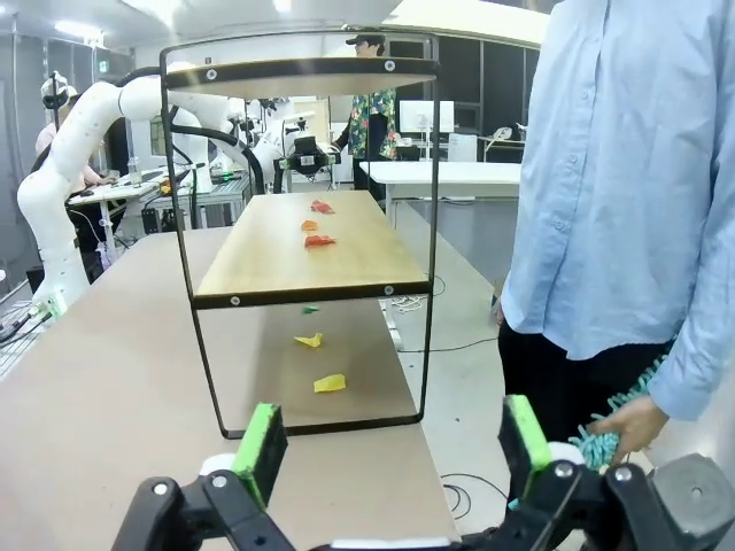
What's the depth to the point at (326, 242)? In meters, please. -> 0.443 m
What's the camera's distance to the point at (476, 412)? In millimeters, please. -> 1591 mm
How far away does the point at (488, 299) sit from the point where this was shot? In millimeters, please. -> 2552 mm
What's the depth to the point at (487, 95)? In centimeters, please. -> 392.9 cm
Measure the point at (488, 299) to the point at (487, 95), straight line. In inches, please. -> 100.6 in
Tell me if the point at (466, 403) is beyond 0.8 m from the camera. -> yes
